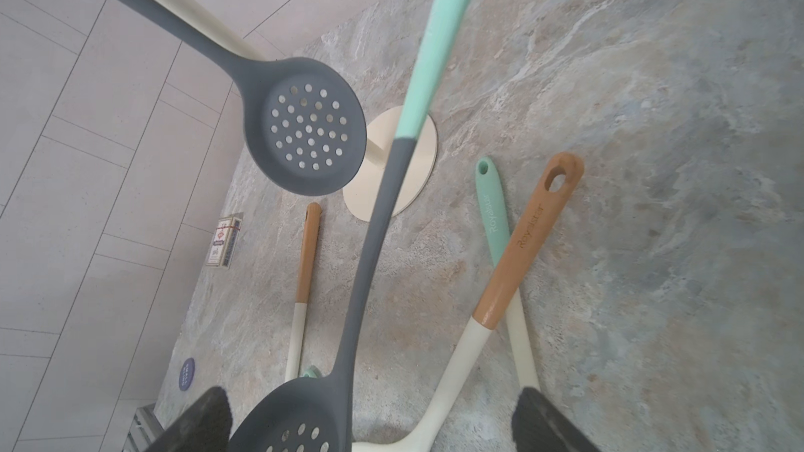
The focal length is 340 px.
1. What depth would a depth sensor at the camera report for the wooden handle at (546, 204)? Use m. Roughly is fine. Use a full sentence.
The wooden handle at (546, 204) is at a depth of 0.23 m.
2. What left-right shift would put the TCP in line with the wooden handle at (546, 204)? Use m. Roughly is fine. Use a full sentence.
To line the gripper up with the wooden handle at (546, 204), it needs to move 0.12 m to the right.
